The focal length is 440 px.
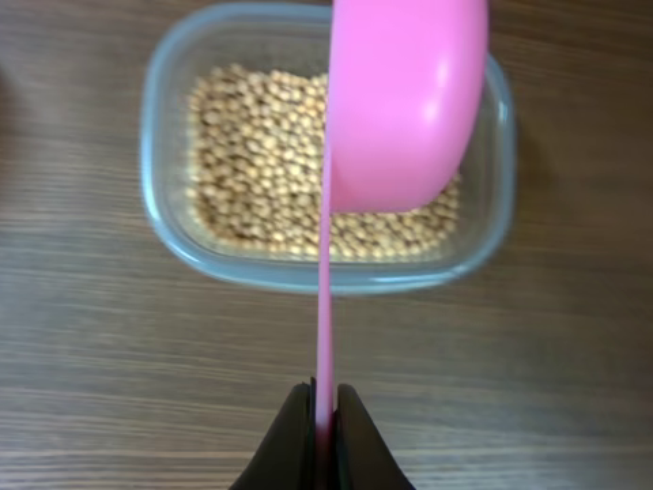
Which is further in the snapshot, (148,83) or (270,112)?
(270,112)

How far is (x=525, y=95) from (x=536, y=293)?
12.6 centimetres

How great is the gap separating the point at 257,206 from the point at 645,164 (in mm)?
258

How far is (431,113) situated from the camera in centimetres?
10.3

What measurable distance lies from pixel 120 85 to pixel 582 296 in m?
0.308

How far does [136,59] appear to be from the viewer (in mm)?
246

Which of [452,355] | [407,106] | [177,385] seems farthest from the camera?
[452,355]

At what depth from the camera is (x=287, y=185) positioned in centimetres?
23.1

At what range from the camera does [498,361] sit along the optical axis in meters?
0.273

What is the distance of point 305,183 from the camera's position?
233 mm

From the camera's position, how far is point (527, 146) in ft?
0.917

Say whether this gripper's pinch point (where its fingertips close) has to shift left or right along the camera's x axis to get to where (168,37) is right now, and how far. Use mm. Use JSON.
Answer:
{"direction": "left", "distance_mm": 64}

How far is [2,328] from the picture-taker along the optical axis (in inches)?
9.20

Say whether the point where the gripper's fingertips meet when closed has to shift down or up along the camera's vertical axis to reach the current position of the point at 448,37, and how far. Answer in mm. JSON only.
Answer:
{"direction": "up", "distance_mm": 82}

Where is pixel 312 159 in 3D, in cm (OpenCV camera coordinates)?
(-0.7, -4.5, 23.3)

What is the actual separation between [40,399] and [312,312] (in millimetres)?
154

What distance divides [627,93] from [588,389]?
0.197m

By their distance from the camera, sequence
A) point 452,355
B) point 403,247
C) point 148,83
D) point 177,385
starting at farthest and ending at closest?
point 452,355, point 177,385, point 403,247, point 148,83

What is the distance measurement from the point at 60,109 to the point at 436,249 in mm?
216

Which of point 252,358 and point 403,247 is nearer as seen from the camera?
point 403,247

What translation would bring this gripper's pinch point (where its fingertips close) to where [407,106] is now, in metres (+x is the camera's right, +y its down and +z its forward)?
(0.019, -0.067, 0.008)

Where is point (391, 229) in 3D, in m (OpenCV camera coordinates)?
(0.033, -0.008, 0.228)

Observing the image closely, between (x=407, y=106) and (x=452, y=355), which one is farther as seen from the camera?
(x=452, y=355)

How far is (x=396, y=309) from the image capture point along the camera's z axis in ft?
0.869

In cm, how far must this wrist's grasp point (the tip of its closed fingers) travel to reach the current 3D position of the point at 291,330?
16.3

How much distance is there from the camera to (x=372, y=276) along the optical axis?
188 mm

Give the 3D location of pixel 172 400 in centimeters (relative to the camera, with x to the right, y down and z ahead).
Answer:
(-8.6, 8.7, 24.5)
